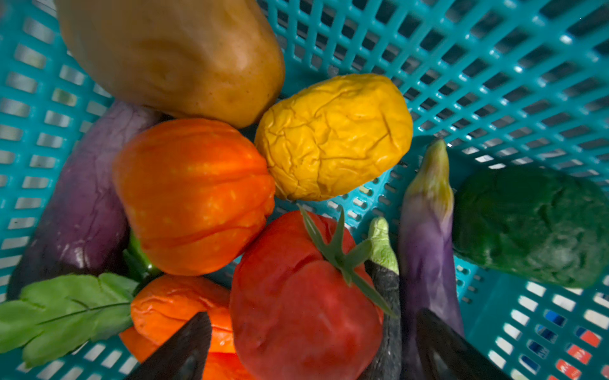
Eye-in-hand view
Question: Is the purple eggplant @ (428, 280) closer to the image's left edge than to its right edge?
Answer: no

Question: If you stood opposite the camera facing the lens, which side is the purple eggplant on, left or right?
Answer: left

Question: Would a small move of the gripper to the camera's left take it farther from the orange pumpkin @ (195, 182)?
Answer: no

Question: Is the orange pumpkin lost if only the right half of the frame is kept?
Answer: yes

